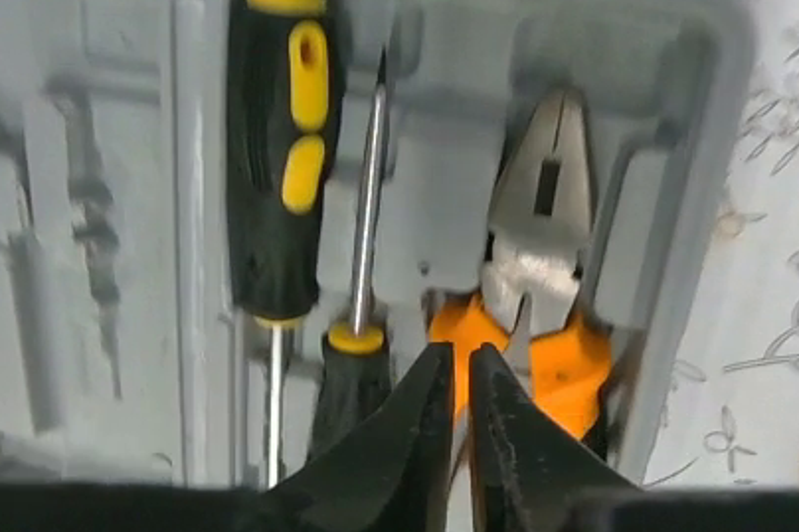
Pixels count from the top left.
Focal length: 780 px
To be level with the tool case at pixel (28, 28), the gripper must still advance four inches.
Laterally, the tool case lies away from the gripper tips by five inches left.
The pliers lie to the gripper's right.
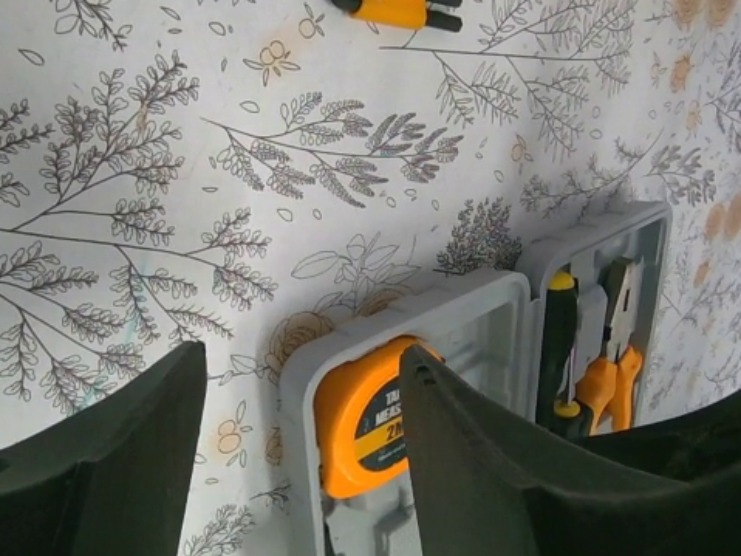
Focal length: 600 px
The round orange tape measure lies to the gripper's right.
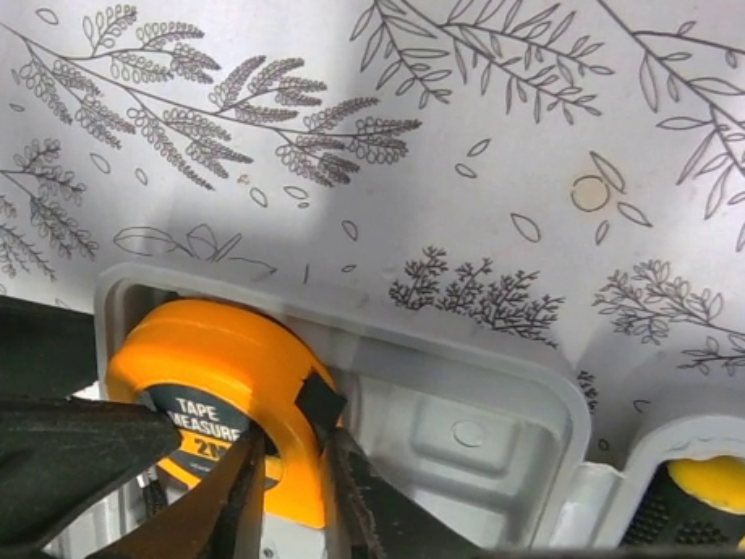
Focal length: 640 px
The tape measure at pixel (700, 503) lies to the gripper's right.
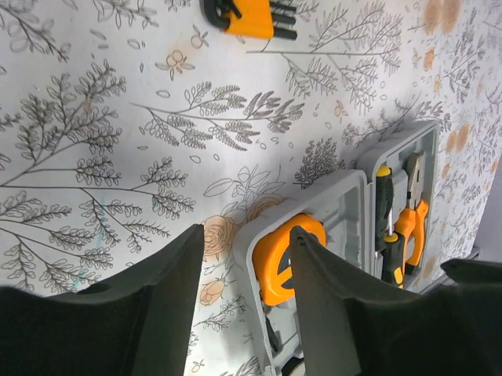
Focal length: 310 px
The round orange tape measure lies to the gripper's right.
